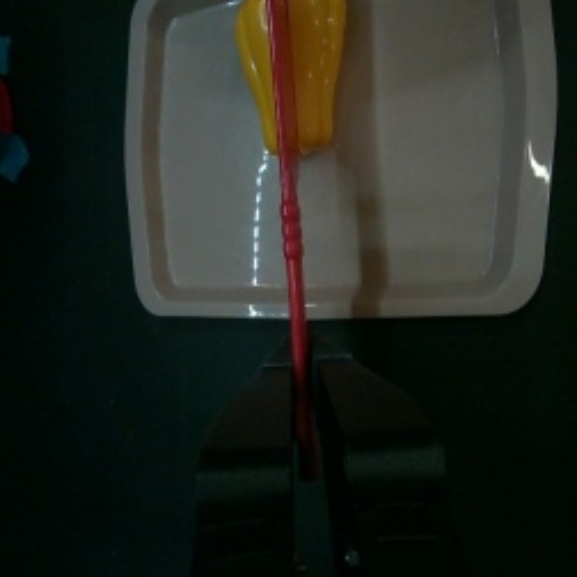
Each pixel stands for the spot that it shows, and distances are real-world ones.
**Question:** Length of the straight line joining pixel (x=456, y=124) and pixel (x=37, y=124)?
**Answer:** 0.265 m

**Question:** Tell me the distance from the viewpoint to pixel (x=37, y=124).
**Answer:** 0.246 m

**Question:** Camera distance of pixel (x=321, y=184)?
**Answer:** 0.186 m

